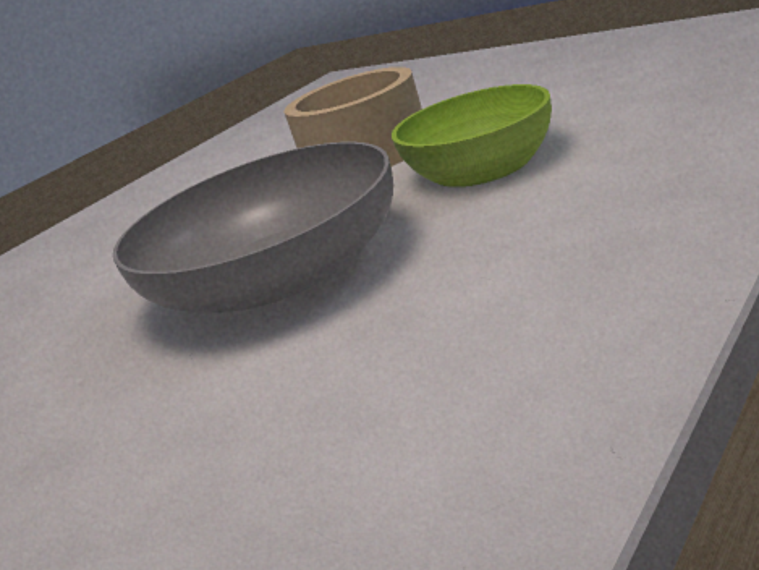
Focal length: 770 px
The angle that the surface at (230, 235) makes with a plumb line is 57°.
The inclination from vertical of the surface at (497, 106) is 17°.
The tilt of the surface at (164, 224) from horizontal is 78°.
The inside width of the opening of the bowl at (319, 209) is 143 mm.
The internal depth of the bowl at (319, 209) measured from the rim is 38 mm.
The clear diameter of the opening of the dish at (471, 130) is 88 mm.
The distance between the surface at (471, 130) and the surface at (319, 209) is 116 mm.
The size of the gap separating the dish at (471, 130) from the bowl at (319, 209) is 21 mm.
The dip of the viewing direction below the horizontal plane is 26°.
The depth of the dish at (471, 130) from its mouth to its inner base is 28 mm.
